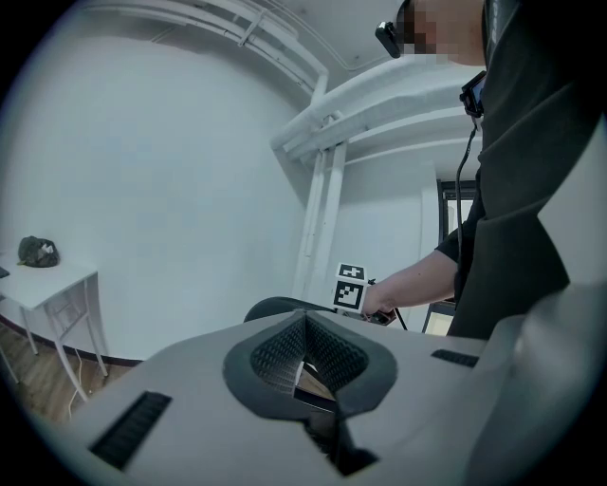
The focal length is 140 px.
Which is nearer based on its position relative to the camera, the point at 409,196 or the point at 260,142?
the point at 409,196

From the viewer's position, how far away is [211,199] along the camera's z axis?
905mm

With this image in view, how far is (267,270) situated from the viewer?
125.5cm

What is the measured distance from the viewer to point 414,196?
0.751 meters

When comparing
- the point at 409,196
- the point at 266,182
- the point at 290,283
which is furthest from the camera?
the point at 290,283

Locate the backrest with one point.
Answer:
(280, 307)

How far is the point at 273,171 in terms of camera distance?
1.222m

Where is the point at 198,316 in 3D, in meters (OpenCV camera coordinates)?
(-0.791, 0.558, 0.866)

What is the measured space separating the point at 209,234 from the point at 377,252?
117.5 cm

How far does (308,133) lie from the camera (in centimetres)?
106.8

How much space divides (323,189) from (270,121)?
924 mm

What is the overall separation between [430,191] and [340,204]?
0.667 m

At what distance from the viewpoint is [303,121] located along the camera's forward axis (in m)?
0.862

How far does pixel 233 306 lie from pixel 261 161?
1.258m

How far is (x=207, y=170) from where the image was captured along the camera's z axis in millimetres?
855

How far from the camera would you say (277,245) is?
51.39 inches

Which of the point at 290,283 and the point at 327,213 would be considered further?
the point at 290,283

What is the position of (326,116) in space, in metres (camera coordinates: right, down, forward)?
(0.162, -0.881, 0.793)
